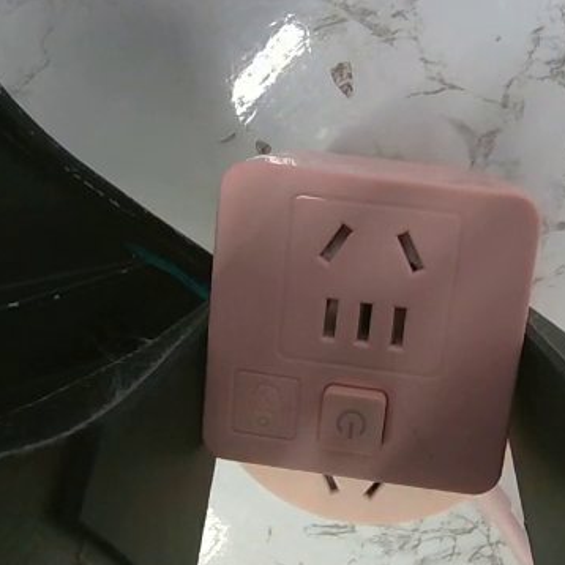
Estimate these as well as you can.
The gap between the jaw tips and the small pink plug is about 3.9 cm.
